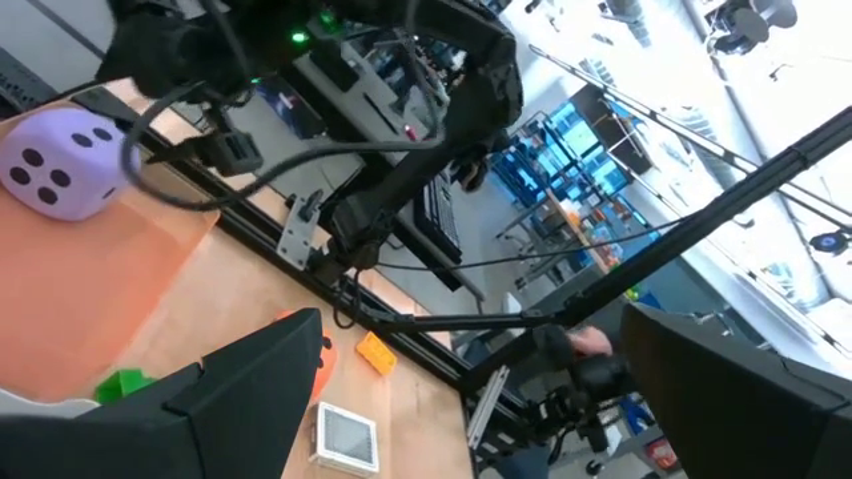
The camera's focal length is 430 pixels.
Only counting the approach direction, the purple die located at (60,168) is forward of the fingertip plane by two hundred eighty-seven millimetres.
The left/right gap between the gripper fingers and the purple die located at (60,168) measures three hundred forty-four millimetres to the left.
